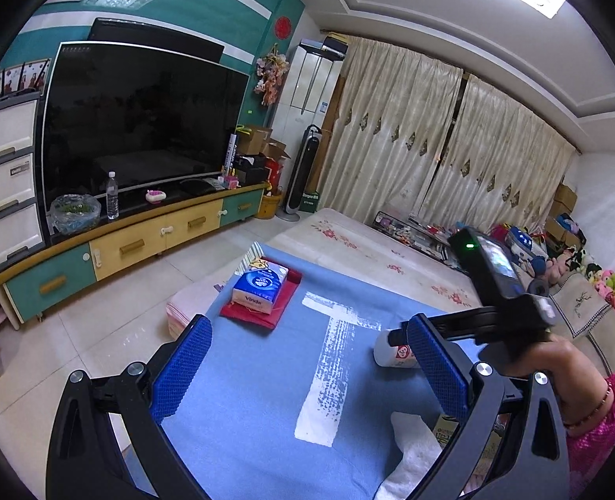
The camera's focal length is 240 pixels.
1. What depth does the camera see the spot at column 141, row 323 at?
0.92 m.
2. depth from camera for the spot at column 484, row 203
2.21 m.
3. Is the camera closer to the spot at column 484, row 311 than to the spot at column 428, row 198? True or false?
True.
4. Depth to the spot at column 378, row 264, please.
1.78 m.
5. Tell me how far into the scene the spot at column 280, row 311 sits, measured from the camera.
0.31 m.
